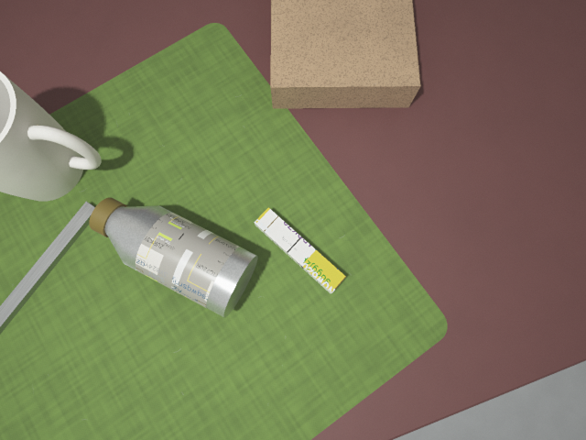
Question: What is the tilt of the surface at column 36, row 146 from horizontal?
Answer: roughly 88°

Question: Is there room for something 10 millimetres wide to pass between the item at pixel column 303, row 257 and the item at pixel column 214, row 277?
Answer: yes

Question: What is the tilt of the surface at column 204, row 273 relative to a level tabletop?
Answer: roughly 9°

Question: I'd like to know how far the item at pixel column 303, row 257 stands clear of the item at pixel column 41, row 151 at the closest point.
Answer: roughly 134 millimetres

